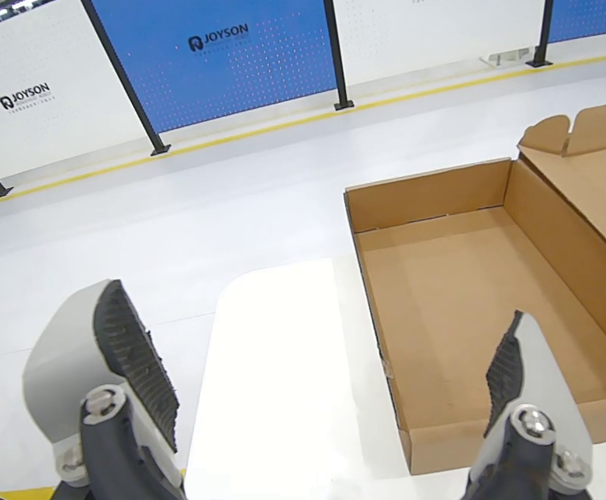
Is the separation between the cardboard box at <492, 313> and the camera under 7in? no
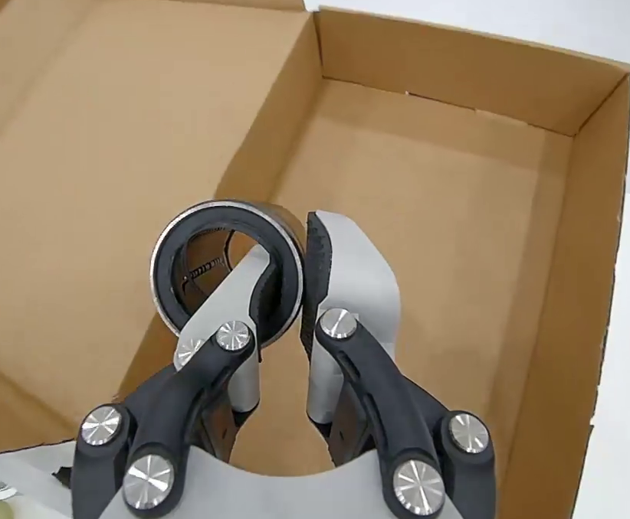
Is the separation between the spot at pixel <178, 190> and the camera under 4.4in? no
